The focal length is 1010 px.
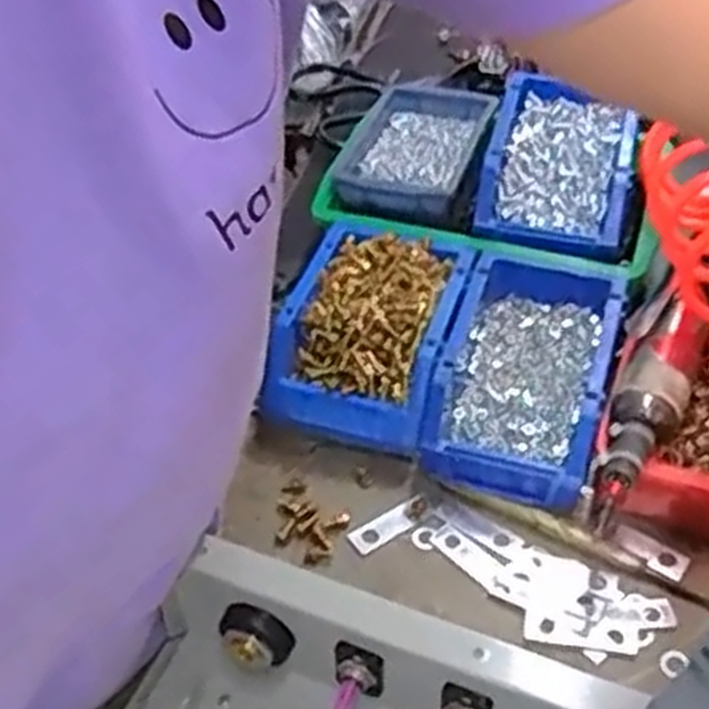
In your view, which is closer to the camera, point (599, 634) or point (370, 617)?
point (370, 617)

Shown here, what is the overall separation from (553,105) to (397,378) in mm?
281

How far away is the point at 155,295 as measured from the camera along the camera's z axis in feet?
0.925

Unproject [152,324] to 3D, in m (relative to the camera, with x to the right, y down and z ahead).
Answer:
(-0.057, -0.008, 0.287)

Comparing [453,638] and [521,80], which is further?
[521,80]

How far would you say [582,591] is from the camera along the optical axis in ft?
1.919

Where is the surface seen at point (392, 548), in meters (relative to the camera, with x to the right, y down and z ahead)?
(0.023, 0.118, 0.613)

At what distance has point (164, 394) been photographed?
0.313 meters

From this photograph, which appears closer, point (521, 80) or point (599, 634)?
point (599, 634)

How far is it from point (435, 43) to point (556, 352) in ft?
1.632

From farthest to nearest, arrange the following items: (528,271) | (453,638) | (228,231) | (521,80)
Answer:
(521,80) → (528,271) → (453,638) → (228,231)

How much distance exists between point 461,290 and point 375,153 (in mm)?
172

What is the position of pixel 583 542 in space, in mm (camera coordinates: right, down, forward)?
(137, 113, 601)

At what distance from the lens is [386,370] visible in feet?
2.076

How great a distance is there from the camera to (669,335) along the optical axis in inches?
24.11

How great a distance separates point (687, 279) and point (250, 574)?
0.323 meters

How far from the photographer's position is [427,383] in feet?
2.021

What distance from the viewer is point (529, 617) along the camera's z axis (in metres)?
0.572

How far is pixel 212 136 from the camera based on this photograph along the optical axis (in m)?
0.272

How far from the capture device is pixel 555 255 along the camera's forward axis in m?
0.686

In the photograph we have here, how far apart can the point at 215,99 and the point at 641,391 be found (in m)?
0.385

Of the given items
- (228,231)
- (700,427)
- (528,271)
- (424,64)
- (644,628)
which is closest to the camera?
(228,231)

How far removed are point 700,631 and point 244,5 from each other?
0.451 meters
